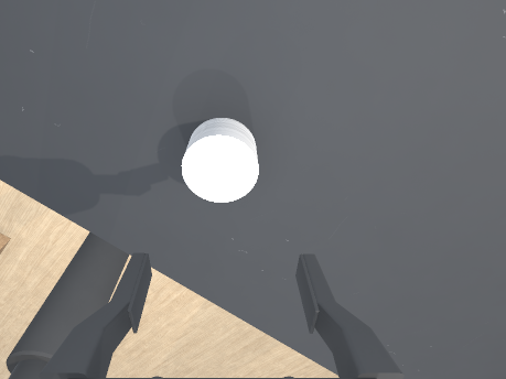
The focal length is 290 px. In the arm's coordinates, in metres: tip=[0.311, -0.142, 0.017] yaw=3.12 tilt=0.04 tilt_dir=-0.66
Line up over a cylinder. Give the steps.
Cylinder: at (221, 161)
Going straight down, the gripper lands at: (229, 166)
Offset right in the image ≈ -0.006 m
Offset up in the image ≈ 0.004 m
Image right, in the arm's axes = (cos(yaw), sin(yaw)) = (cos(3.12), sin(3.12)) = (-1.000, 0.022)
Image up, in the arm's axes = (-sin(yaw), cos(yaw)) = (-0.022, -1.000)
Move = offset right × image right + offset up × image up = -0.006 × (-1.000, 0.022) + 0.004 × (-0.022, -1.000) = (0.006, -0.004) m
New position = tip + move = (0.311, -0.142) + (0.006, -0.004) = (0.317, -0.146) m
Distance to move = √(0.006² + (-0.004)²) = 0.007 m
Lined up already (within 0.02 m)? 0.007 < 0.02, so yes
